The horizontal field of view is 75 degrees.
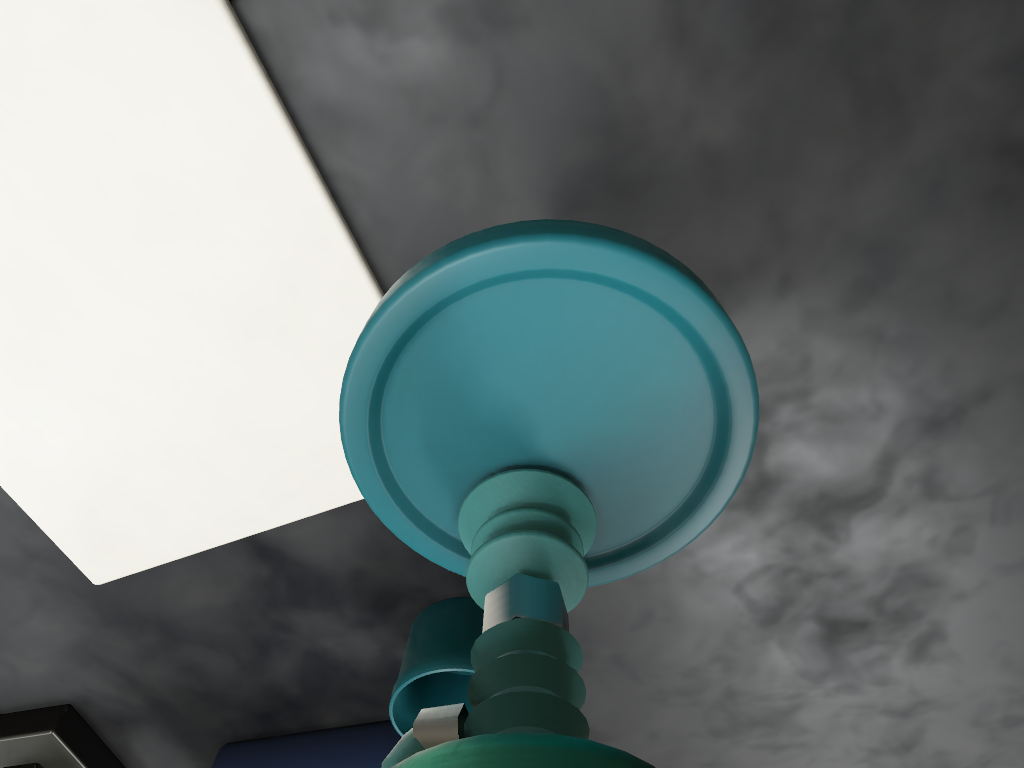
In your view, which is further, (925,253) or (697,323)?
(925,253)

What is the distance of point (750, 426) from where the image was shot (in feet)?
0.362

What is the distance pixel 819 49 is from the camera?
212 mm

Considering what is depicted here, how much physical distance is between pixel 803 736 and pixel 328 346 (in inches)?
13.29

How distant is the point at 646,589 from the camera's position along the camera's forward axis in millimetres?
326

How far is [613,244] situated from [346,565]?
0.268 meters

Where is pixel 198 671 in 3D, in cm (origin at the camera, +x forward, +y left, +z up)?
(36.3, 16.9, -15.5)

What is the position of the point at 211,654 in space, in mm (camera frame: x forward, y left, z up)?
(356, 159, -143)

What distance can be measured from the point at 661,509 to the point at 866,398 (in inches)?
7.54

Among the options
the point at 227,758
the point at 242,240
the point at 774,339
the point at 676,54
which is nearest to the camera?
the point at 676,54

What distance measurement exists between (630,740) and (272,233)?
33.1 cm

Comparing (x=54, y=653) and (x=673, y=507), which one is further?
(x=54, y=653)

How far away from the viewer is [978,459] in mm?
285

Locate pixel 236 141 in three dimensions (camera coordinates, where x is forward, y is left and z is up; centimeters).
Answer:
(22.3, 9.2, 8.1)

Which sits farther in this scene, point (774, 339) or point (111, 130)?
point (774, 339)

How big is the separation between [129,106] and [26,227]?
0.063 meters

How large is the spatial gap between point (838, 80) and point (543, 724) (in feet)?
0.718

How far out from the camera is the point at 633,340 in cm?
10.5

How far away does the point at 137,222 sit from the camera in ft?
0.779

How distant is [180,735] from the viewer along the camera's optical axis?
1.280 ft

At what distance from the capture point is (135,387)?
27.0 centimetres

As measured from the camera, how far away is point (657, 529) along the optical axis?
0.123 metres

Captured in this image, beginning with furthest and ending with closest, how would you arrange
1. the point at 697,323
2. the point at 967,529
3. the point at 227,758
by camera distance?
the point at 227,758
the point at 967,529
the point at 697,323
